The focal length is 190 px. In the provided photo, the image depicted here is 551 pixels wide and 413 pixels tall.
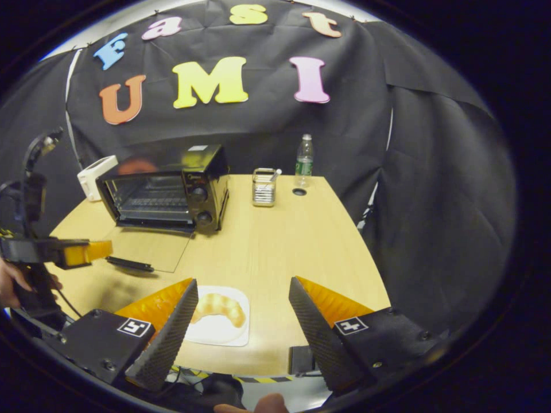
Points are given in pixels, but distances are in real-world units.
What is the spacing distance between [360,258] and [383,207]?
0.648 m

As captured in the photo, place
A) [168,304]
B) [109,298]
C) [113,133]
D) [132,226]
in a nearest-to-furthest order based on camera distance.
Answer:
[168,304], [109,298], [132,226], [113,133]

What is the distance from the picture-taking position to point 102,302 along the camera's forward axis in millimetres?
208

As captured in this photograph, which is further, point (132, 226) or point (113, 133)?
point (113, 133)

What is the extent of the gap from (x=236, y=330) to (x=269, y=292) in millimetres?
113

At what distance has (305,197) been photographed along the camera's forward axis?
667 millimetres

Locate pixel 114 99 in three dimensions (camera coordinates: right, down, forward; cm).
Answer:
(-78.6, -66.6, 50.4)

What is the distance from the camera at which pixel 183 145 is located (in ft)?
2.504

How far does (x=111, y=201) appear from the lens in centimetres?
37.6

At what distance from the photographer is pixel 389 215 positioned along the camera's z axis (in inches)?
33.75

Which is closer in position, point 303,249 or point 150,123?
point 303,249

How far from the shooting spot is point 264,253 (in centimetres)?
42.6

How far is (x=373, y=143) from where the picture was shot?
2.832 feet

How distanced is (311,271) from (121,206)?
575 millimetres

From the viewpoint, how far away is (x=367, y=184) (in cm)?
100.9

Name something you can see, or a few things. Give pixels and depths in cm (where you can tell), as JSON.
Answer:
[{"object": "wire holder", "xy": [263, 187]}, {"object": "bottle", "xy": [304, 160], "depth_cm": 69.2}, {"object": "white plate", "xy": [223, 332], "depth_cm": 23.5}, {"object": "croissant", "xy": [218, 306], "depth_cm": 26.8}]

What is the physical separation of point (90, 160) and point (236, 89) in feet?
3.194

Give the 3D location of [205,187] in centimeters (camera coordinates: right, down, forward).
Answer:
(-15.5, -4.9, 39.1)
